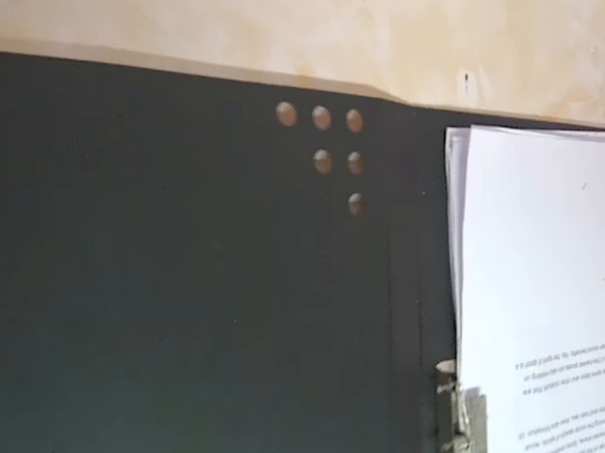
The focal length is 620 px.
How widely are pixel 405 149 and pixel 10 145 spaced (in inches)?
5.72

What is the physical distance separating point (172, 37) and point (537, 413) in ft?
0.748

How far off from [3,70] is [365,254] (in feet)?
0.442

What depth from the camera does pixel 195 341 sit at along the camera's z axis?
0.206 m

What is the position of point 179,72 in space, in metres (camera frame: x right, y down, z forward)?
(-0.039, -0.046, 0.209)

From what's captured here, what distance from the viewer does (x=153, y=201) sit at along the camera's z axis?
7.95 inches

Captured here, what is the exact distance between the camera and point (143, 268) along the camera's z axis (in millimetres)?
199

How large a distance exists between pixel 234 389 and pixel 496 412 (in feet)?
0.440

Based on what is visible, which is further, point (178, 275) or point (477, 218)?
point (477, 218)

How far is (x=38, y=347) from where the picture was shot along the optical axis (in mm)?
182

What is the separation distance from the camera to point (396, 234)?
251mm

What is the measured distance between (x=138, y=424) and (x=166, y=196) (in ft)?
0.225

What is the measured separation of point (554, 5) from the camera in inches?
12.37

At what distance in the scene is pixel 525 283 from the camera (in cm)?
28.8

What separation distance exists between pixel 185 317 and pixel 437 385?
4.64 inches

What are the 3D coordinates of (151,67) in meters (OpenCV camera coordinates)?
(-0.047, -0.046, 0.205)

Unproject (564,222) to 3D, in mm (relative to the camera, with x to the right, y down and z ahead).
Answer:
(132, -1, 303)

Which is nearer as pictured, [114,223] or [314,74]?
[114,223]

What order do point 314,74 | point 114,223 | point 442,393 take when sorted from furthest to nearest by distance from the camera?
point 442,393, point 314,74, point 114,223

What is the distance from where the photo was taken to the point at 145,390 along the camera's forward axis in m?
0.197

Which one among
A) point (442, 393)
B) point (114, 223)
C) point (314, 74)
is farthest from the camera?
point (442, 393)

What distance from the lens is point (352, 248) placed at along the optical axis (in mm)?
241

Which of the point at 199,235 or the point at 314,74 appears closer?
the point at 199,235
